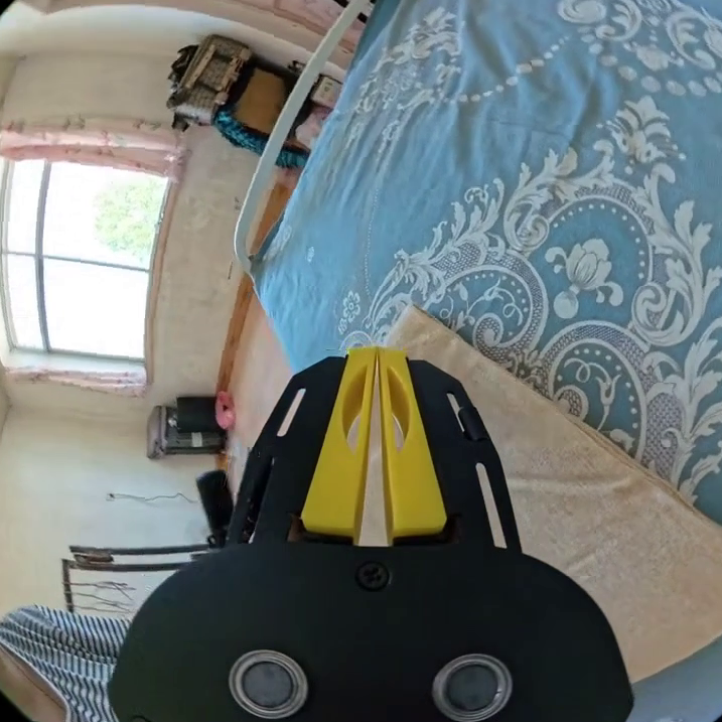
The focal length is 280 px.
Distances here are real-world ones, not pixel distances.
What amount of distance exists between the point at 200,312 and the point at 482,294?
9.785 feet

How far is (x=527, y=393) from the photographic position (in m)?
0.14

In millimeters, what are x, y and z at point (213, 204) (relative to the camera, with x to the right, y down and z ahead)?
(-1247, -1307, 2007)

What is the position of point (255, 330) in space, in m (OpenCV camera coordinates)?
(-1.004, -0.286, 2.588)

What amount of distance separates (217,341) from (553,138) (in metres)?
3.25

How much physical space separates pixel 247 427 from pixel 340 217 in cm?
261.7

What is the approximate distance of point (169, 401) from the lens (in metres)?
3.03

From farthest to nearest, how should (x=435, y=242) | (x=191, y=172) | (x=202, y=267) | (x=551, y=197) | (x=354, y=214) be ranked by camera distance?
(x=202, y=267) → (x=191, y=172) → (x=354, y=214) → (x=435, y=242) → (x=551, y=197)

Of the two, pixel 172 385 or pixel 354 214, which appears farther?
pixel 172 385

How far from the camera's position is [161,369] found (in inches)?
107.69

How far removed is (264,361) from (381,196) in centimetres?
218.4

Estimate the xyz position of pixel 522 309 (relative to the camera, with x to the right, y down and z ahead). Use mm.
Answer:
(110, -35, 174)

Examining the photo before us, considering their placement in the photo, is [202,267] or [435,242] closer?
[435,242]

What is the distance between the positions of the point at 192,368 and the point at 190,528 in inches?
71.73

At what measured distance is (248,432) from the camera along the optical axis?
258.6 cm

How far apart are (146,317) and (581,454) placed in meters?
3.21

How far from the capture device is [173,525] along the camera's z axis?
243.6cm

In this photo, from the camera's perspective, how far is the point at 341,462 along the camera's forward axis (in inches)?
2.89

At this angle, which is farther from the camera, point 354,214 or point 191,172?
point 191,172

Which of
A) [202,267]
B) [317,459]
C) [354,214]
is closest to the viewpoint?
[317,459]

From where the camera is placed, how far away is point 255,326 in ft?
8.51

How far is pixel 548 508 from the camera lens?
121 mm

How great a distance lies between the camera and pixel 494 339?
190 millimetres
